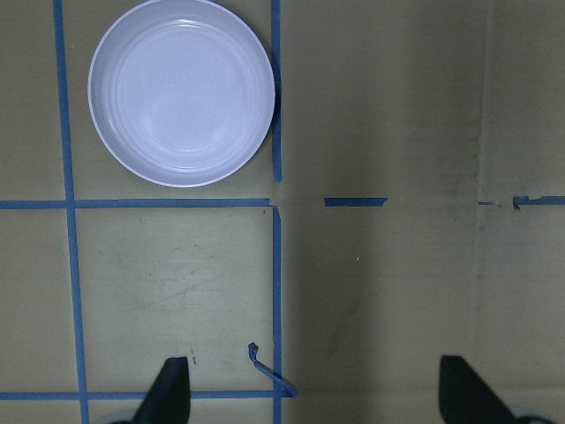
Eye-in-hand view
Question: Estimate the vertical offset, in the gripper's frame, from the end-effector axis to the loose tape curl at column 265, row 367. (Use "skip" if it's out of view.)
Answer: Down by 7 inches.

